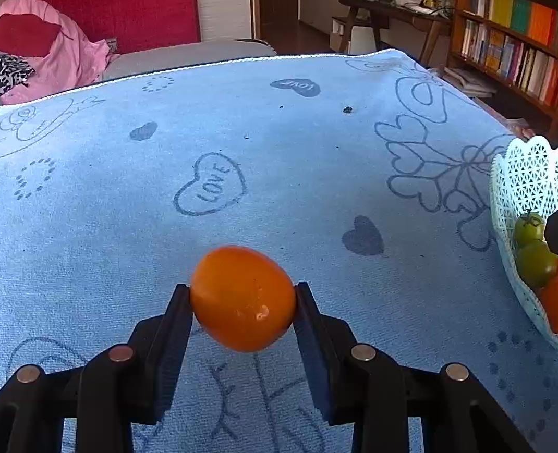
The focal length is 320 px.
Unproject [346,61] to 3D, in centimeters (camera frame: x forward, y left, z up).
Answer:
(50.4, -12.6, 28.7)

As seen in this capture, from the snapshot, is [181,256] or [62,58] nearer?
[181,256]

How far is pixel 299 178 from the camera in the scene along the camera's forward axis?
0.266 meters

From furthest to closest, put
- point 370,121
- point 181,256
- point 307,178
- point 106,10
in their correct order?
point 106,10 > point 370,121 > point 307,178 > point 181,256

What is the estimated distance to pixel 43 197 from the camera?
0.231 meters

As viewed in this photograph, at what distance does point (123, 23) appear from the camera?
2.221m

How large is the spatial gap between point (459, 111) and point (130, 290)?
45.4 cm

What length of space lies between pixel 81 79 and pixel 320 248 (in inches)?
66.85

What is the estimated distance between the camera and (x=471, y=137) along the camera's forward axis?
334mm

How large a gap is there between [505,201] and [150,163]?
31.0 cm

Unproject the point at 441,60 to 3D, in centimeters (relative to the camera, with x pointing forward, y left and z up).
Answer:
(169.8, -109.3, 104.6)

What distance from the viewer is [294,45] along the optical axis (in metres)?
3.356

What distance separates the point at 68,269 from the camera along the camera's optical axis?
7.27 inches

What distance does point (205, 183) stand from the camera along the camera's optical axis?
25.7 cm

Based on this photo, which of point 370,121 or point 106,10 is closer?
point 370,121

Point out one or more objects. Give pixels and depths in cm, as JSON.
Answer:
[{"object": "blue towel", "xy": [193, 190], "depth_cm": 25.0}, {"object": "orange tomato", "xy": [243, 297], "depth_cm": 10.5}]

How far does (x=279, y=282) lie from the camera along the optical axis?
112 mm

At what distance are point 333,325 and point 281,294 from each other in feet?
0.073
